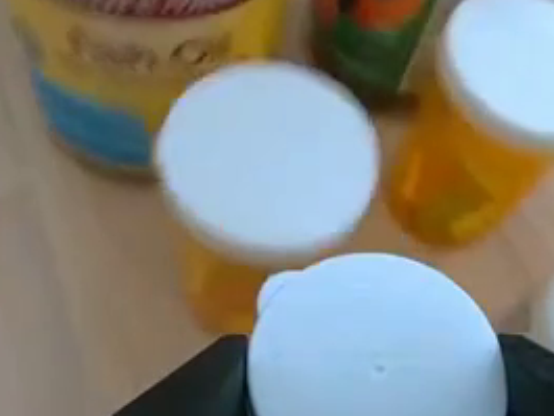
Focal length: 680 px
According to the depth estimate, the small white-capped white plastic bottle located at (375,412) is 9 centimetres from the camera.
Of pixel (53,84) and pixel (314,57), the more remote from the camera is pixel (314,57).
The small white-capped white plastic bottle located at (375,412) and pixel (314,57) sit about 16 centimetres from each other.
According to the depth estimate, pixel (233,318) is 18 centimetres from the camera.
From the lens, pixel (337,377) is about 10 centimetres away.
